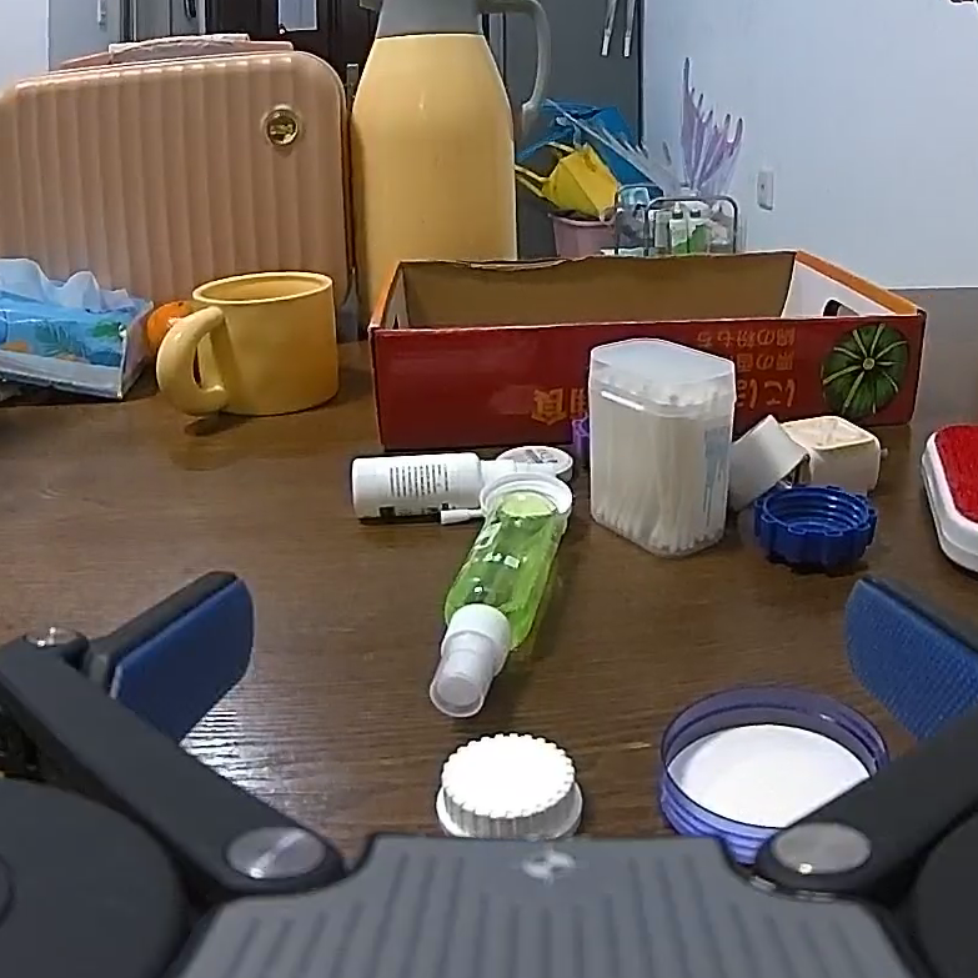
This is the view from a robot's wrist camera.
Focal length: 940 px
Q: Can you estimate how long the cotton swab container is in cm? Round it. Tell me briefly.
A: It measures roughly 9 cm.
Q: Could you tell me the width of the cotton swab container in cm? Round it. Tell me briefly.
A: Around 6 cm across.
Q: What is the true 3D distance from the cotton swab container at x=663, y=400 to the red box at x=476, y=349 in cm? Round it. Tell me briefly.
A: That's roughly 15 cm.
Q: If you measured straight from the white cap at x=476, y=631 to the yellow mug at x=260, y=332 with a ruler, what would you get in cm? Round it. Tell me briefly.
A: Best guess: 32 cm.
